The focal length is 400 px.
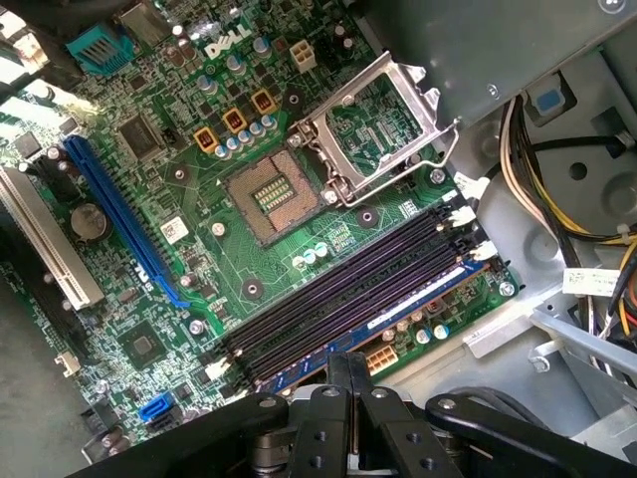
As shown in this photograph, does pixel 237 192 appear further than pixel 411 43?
Yes

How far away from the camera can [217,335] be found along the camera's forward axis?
223 mm

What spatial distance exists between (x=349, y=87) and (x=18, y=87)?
185 mm

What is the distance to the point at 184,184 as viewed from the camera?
21.9 centimetres

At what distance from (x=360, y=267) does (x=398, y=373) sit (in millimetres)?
71

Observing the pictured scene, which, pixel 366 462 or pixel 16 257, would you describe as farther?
pixel 16 257

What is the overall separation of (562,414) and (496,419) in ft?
0.575

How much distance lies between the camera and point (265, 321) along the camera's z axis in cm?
21.7

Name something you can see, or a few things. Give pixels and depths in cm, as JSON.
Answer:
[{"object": "ram", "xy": [402, 308], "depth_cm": 19.1}, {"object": "open CPU socket", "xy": [274, 194], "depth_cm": 21.6}]

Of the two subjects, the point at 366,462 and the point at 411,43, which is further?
the point at 411,43

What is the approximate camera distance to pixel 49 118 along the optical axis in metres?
0.219

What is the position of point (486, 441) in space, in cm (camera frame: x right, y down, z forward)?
(4.1, 4.8, 9.5)

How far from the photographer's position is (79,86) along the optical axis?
0.714 feet

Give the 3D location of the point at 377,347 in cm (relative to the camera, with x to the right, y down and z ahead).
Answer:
(3.1, 5.5, 20.9)

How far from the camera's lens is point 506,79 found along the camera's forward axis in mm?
133

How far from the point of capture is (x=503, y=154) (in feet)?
0.669

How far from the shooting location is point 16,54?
0.196 metres

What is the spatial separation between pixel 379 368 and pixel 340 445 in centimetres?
13.0
